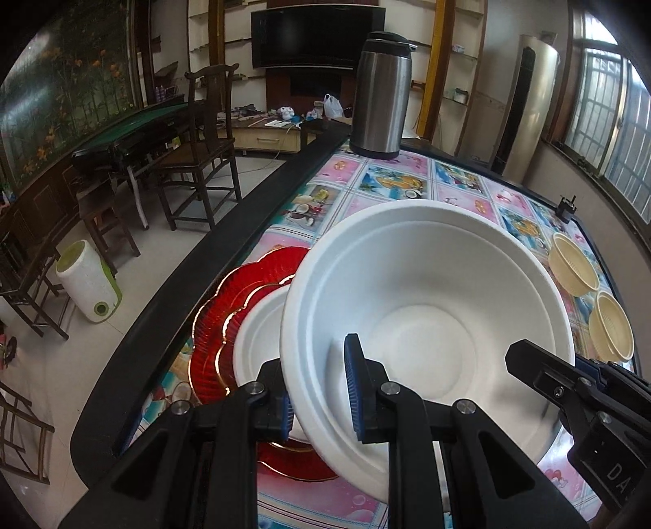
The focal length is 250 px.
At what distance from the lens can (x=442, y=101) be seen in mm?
1619

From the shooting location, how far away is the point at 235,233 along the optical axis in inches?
12.49

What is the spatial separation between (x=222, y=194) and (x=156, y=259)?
67.7 centimetres

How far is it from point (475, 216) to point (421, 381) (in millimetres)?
101

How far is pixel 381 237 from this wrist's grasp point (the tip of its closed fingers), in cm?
6.4

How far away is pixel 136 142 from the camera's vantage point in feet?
3.19

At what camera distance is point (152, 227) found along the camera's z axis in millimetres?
1477

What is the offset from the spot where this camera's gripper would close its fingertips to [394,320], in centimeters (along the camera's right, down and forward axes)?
(4.3, -0.8, 1.7)

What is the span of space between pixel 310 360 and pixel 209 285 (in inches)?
8.15

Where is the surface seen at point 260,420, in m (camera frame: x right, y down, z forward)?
(-0.020, 0.046, 0.069)

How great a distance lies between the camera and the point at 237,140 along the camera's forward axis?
2.10m

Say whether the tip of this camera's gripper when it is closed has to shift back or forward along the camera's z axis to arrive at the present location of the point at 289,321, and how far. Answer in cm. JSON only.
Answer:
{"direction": "back", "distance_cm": 3.7}

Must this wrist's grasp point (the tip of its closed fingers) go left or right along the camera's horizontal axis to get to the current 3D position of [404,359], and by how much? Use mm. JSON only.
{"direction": "right", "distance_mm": 47}

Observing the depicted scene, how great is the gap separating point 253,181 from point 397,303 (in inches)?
77.80

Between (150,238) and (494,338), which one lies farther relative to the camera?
(150,238)

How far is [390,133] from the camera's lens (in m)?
0.49

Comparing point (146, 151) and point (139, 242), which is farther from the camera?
point (139, 242)

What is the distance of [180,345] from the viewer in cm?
21.3

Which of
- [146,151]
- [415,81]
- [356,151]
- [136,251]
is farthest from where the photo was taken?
[415,81]

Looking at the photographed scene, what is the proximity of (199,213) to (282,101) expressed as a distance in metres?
1.52

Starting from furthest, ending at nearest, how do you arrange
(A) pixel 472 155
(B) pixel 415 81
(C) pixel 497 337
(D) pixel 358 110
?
(A) pixel 472 155 → (B) pixel 415 81 → (D) pixel 358 110 → (C) pixel 497 337

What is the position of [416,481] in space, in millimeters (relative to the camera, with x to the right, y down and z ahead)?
(22, 48, 41)

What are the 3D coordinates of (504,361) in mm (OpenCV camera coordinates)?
(111, 52, 118)

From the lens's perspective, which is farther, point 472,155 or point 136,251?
point 472,155

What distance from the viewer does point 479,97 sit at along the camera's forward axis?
144.1 cm

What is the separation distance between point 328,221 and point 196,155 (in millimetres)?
1107

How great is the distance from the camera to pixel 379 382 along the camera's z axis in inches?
3.26
